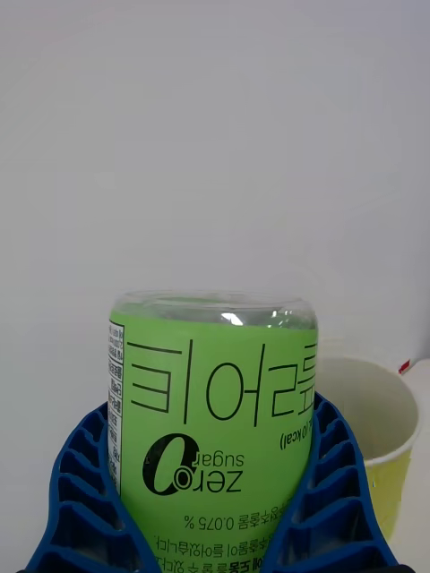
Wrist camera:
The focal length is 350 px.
Can you tell how far pixel (x=116, y=72) is from the camera? 401mm
How far is pixel (x=43, y=263) from me, looking through this camera? 403mm
Pick the nearer of pixel (x=366, y=219) and pixel (x=226, y=77). Pixel (x=226, y=77)
Not the pixel distance, the real one: how far is pixel (x=304, y=137) from pixel (x=214, y=166)? 152mm
Pixel (x=366, y=219) from pixel (x=339, y=113), distance? 177mm
From where this photo was taken, how far away is pixel (x=339, y=113)? 535mm
